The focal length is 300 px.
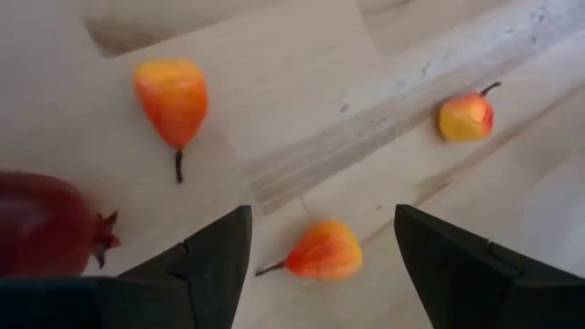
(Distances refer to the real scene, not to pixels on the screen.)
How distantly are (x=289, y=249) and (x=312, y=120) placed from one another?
0.068 meters

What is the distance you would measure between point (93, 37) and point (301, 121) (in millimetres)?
95

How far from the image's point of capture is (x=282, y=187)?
5.93 inches

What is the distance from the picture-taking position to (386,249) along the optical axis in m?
0.179

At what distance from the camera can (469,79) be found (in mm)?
200

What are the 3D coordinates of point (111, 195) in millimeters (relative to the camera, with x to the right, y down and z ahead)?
(-75, 12, 120)

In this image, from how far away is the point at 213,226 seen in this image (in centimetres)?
8.6

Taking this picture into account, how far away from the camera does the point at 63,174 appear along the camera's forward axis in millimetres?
113

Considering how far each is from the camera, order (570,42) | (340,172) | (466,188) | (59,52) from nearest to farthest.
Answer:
(59,52) < (340,172) < (466,188) < (570,42)

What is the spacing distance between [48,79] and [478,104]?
0.688 feet

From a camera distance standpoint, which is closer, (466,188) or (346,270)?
(346,270)

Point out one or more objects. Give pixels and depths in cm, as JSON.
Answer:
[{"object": "small orange pear", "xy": [322, 251], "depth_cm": 13.7}, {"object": "yellow-red pear", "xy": [466, 116], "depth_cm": 17.0}, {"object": "dark red round fruit", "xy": [41, 224], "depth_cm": 8.6}]

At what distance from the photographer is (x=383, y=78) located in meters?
0.172

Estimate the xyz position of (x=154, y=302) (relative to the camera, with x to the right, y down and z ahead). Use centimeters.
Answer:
(-2.2, 2.2, 4.6)

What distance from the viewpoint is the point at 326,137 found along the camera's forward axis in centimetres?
15.9

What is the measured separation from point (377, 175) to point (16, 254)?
158 millimetres

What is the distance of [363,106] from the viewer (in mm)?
167

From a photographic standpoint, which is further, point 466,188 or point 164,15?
point 466,188
